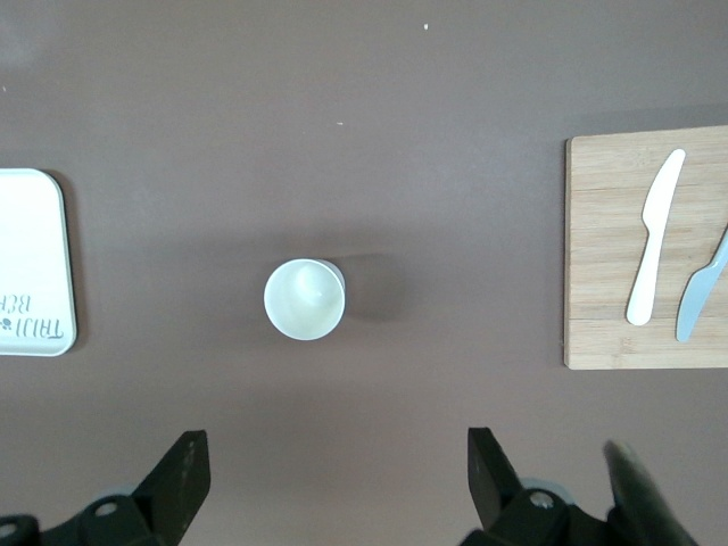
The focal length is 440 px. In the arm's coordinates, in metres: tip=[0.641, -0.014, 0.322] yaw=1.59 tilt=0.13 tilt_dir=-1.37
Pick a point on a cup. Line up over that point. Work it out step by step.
Cup: pixel (304, 298)
Spot straight below the gripper: (390, 288)
Offset right in the picture ~ -0.094 m
Offset up in the picture ~ -0.010 m
Picture right, in the arm's axes = (cos(yaw), sin(yaw)) = (cos(1.59), sin(1.59)) = (-0.019, 1.000)
Picture up, in the arm's axes = (-sin(yaw), cos(yaw)) = (-1.000, -0.019)
Move = offset right * picture right + offset up * picture up = -0.094 * (-0.019, 1.000) + (-0.010) * (-1.000, -0.019) = (0.012, -0.094) m
Target = tip + move = (0.641, -0.014) + (0.012, -0.094) = (0.653, -0.108) m
Length of the move = sqrt(0.012**2 + (-0.094)**2) = 0.095 m
Lined up before the move (within 0.02 m)? 0.095 >= 0.02, so no
